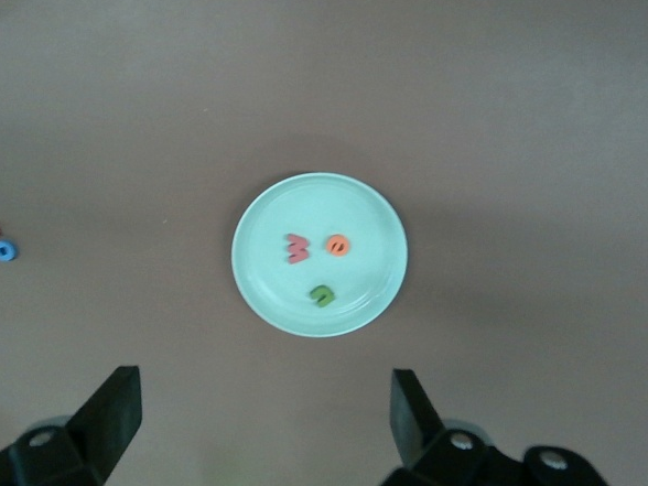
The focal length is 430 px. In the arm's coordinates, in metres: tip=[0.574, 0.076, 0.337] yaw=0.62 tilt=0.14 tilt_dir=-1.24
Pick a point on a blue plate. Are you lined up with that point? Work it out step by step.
Blue plate: pixel (313, 207)
Where the gripper would land: (297, 202)
Offset right in the picture ≈ 0.018 m
Offset up in the picture ≈ -0.006 m
Picture right, in the arm's axes = (cos(yaw), sin(yaw)) = (cos(0.62), sin(0.62)) = (0.814, 0.581)
Picture up, in the arm's axes = (-sin(yaw), cos(yaw)) = (-0.581, 0.814)
Move = offset right × picture right + offset up × picture up = 0.018 × (0.814, 0.581) + (-0.006) × (-0.581, 0.814) = (0.018, 0.006) m
Target = tip + move = (0.574, 0.076) + (0.018, 0.006) = (0.592, 0.082) m
Distance to move = √(0.018² + 0.006²) = 0.019 m
Lined up (within 0.02 m)? 0.019 < 0.02, so yes
